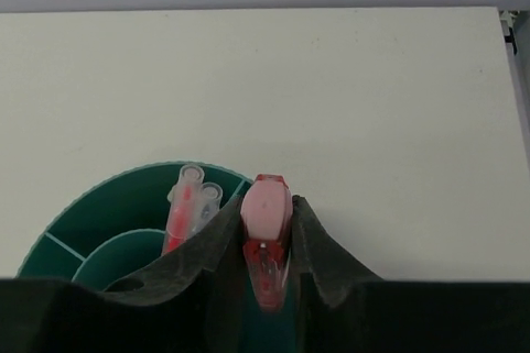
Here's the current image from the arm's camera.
Input: How close are the fingertips to the short pink-and-red stub at pixel (267, 220), distance-wise, in mm? A rough figure will do. Answer in JSON.
Output: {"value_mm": 28}
